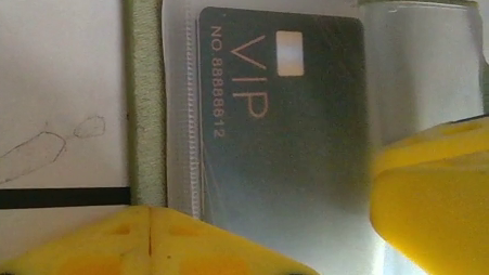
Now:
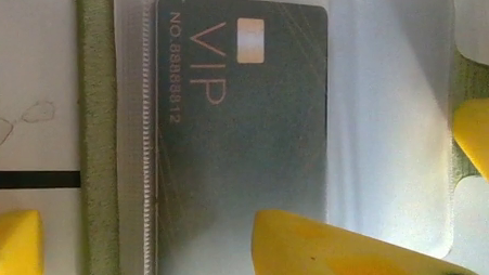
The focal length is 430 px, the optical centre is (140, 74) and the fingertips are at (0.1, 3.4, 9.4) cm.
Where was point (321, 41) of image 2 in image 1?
[358, 53]
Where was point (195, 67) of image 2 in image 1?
[237, 81]
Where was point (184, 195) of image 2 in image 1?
[231, 211]
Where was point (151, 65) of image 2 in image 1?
[195, 79]
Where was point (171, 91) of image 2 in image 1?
[215, 105]
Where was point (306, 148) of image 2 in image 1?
[349, 162]
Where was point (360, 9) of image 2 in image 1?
[391, 21]
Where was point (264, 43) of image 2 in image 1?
[302, 56]
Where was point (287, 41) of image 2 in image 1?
[325, 53]
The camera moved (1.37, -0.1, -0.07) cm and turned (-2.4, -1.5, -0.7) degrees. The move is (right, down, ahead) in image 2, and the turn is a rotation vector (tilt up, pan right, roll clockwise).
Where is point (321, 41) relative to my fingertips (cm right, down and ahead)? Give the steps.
Match in image 1: (358, 53)
Lens distortion: small
Corrected for the turn = (358, 53) rotated by (2.4, 1.5, 0.7) degrees = (373, 37)
Shift in x = 373 - 321 = 52 px
Pixels from centre = 373 - 140 = 233 px
Depth = (focal length * move right - pixels from centre * move ahead) / shift = (430 * 1.37 - 233 * (-0.07)) / 52 = (589.1 - (-16.31)) / 52 = 605.41 / 52 = 11.6 cm
Right of the camera = (x - centre x) * depth / focal length = (321 - 140) * 11.6 / 430 = 4.9 cm
Down from the camera = (y - centre y) * depth / focal length = (41 - 74) * 11.6 / 430 = -0.9 cm
From the fingertips = (right, down, depth) - fingertips = (4.9, -0.9, 11.6) - (0.1, 3.4, 9.4) = (4.8, -4.3, 2.2) cm
Between the fingers? no
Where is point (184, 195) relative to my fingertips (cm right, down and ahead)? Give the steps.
Match in image 1: (231, 211)
Lens distortion: small
Corrected for the turn = (231, 211) rotated by (2.4, 1.5, 0.7) degrees = (240, 193)
Shift in x = 240 - 184 = 56 px
Pixels from centre = 240 - 140 = 100 px
Depth = (focal length * move right - pixels from centre * move ahead) / shift = (430 * 1.37 - 100 * (-0.07)) / 56 = (589.1 - (-7)) / 56 = 596.1 / 56 = 10.6 cm
Right of the camera = (x - centre x) * depth / focal length = (184 - 140) * 10.6 / 430 = 1.1 cm
Down from the camera = (y - centre y) * depth / focal length = (195 - 74) * 10.6 / 430 = 3.0 cm
From the fingertips = (right, down, depth) - fingertips = (1.1, 3.0, 10.6) - (0.1, 3.4, 9.4) = (1.0, -0.4, 1.2) cm
Between the fingers? maybe
